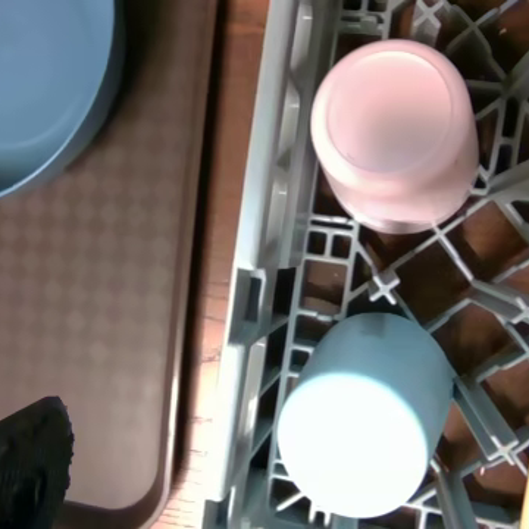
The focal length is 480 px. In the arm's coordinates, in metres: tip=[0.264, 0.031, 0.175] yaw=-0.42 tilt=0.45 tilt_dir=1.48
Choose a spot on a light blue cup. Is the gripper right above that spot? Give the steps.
Light blue cup: at (362, 419)
Going straight down, the gripper lands at: (336, 333)
Error right in the image ≈ 0.013 m
Error up in the image ≈ -0.025 m
Image right, in the arm's axes = (cos(yaw), sin(yaw)) = (cos(-0.42), sin(-0.42)) = (0.913, -0.408)
Image up, in the arm's axes = (-sin(yaw), cos(yaw)) = (0.408, 0.913)
Move = error right × image right + error up × image up = 0.013 × (0.913, -0.408) + (-0.025) × (0.408, 0.913) = (0.002, -0.028) m
Goal = tip + move = (0.264, 0.031) + (0.002, -0.028) = (0.266, 0.003) m
Length of the move = √(0.002² + (-0.028)²) = 0.028 m
Lined up (within 0.02 m)? 0.028 ≥ 0.02, so no
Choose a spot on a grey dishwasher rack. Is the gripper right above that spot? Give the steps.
Grey dishwasher rack: at (265, 221)
Going straight down, the gripper lands at: (336, 333)
Error right in the image ≈ -0.026 m
Error up in the image ≈ 0.050 m
Image right, in the arm's axes = (cos(yaw), sin(yaw)) = (cos(-0.42), sin(-0.42)) = (0.913, -0.408)
Image up, in the arm's axes = (-sin(yaw), cos(yaw)) = (0.408, 0.913)
Move = error right × image right + error up × image up = -0.026 × (0.913, -0.408) + 0.050 × (0.408, 0.913) = (-0.003, 0.056) m
Goal = tip + move = (0.264, 0.031) + (-0.003, 0.056) = (0.261, 0.087) m
Length of the move = √((-0.003)² + 0.056²) = 0.056 m
Lined up (within 0.02 m)? 0.056 ≥ 0.02, so no
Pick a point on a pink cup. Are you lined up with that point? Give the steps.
Pink cup: at (396, 125)
Going straight down, the gripper lands at: (336, 333)
Error right in the image ≈ 0.024 m
Error up in the image ≈ 0.083 m
Image right, in the arm's axes = (cos(yaw), sin(yaw)) = (cos(-0.42), sin(-0.42)) = (0.913, -0.408)
Image up, in the arm's axes = (-sin(yaw), cos(yaw)) = (0.408, 0.913)
Move = error right × image right + error up × image up = 0.024 × (0.913, -0.408) + 0.083 × (0.408, 0.913) = (0.056, 0.066) m
Goal = tip + move = (0.264, 0.031) + (0.056, 0.066) = (0.320, 0.097) m
Length of the move = √(0.056² + 0.066²) = 0.087 m
Lined up (within 0.02 m)? 0.087 ≥ 0.02, so no
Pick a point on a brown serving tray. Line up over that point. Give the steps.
Brown serving tray: at (0, 324)
Going straight down, the gripper lands at: (336, 333)
Error right in the image ≈ -0.227 m
Error up in the image ≈ -0.008 m
Image right, in the arm's axes = (cos(yaw), sin(yaw)) = (cos(-0.42), sin(-0.42)) = (0.913, -0.408)
Image up, in the arm's axes = (-sin(yaw), cos(yaw)) = (0.408, 0.913)
Move = error right × image right + error up × image up = -0.227 × (0.913, -0.408) + (-0.008) × (0.408, 0.913) = (-0.211, 0.085) m
Goal = tip + move = (0.264, 0.031) + (-0.211, 0.085) = (0.053, 0.116) m
Length of the move = √((-0.211)² + 0.085²) = 0.227 m
Lined up before the move (within 0.02 m)? 0.227 ≥ 0.02, so no
